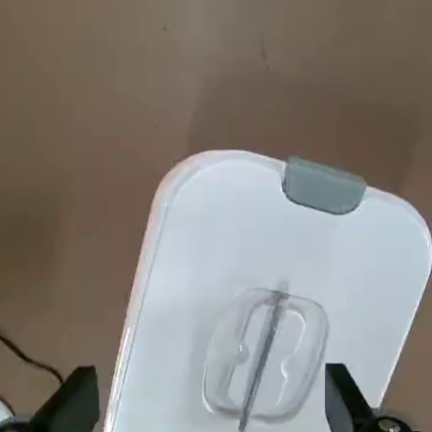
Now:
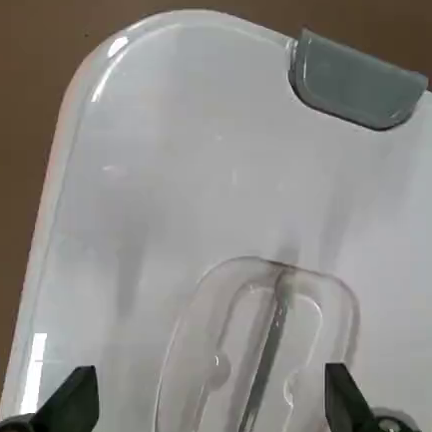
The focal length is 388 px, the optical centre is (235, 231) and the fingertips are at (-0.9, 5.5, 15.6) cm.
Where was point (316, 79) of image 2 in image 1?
[298, 188]
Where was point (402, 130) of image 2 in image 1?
[353, 214]
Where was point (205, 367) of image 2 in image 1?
[233, 352]
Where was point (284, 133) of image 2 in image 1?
[280, 218]
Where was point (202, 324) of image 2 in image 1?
[231, 327]
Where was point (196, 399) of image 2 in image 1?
[227, 371]
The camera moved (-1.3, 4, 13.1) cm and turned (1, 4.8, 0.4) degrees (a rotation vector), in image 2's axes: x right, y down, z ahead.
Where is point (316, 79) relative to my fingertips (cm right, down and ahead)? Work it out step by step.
In image 1: (298, 188)
Lens distortion: small
Without the rotation = (298, 188) rotated by (-1, -4.8, -0.4) degrees = (265, 195)
Parallax in y = 195 − 79 = 116 px
Pixels from centre = 195 − 231 = -36 px
Depth = (focal length × move down − pixels from centre × move ahead) ÷ parallax = (388 × 4 − (-36) × 13.1) ÷ 116 = (1552 − (-471.6)) ÷ 116 = 2023.6 ÷ 116 = 17.4 cm
Right of the camera = (x − centre x) × depth ÷ focal length = (316 − 235) × 17.4 ÷ 388 = 3.6 cm
Down from the camera = (y − centre y) × depth ÷ focal length = (79 − 231) × 17.4 ÷ 388 = -6.8 cm
Offset = (right, down, depth) − fingertips = (3.6, -6.8, 17.4) − (-0.9, 5.5, 15.6) = (4.5, -12.3, 1.8) cm
Between the fingers? no
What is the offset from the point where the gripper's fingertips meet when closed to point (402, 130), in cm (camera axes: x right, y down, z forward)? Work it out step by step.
In image 1: (353, 214)
Lens distortion: small
Without the rotation = (353, 214) rotated by (-1, -4.8, -0.4) degrees = (318, 220)
Parallax in y = 220 − 130 = 90 px
Pixels from centre = 220 − 231 = -11 px
Depth = (focal length × move down − pixels from centre × move ahead) ÷ parallax = (388 × 4 − (-11) × 13.1) ÷ 90 = (1552 − (-144.1)) ÷ 90 = 1696.1 ÷ 90 = 18.8 cm
Right of the camera = (x − centre x) × depth ÷ focal length = (402 − 235) × 18.8 ÷ 388 = 8.1 cm
Down from the camera = (y − centre y) × depth ÷ focal length = (130 − 231) × 18.8 ÷ 388 = -4.9 cm
Offset = (right, down, depth) − fingertips = (8.1, -4.9, 18.8) − (-0.9, 5.5, 15.6) = (9.0, -10.4, 3.2) cm
Between the fingers? no
